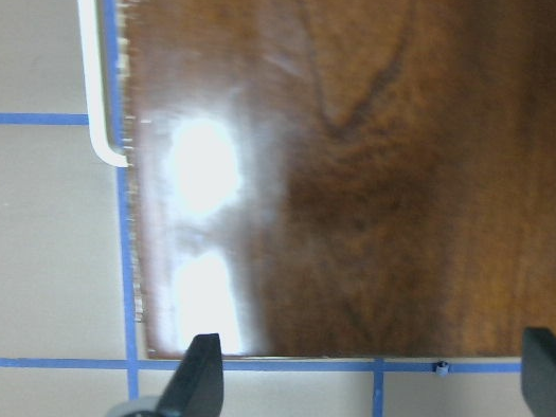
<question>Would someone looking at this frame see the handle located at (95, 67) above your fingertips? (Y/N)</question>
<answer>Y</answer>
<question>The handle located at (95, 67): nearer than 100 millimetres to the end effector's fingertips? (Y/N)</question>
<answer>N</answer>
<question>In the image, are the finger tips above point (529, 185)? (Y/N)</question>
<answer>N</answer>
